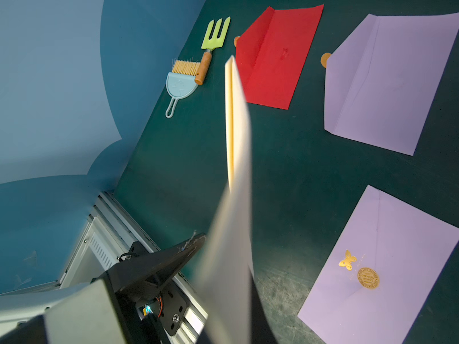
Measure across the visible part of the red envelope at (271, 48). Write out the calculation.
Real size ≈ 15.0 cm
Opposite edges: (240, 37), (305, 60)
Size in pixels = √((305 - 240)² + (60 - 37)²) = 69 px
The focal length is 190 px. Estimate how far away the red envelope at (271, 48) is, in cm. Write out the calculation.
Depth = focal length · real size / size in pixels = 190 · 15.0 / 69 = 41.3 cm
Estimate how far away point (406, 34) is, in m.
0.33
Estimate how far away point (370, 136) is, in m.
0.31
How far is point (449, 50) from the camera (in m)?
0.29
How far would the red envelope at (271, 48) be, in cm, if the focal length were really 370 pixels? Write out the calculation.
Depth = focal length · real size / size in pixels = 370 · 15.0 / 69 = 80.4 cm
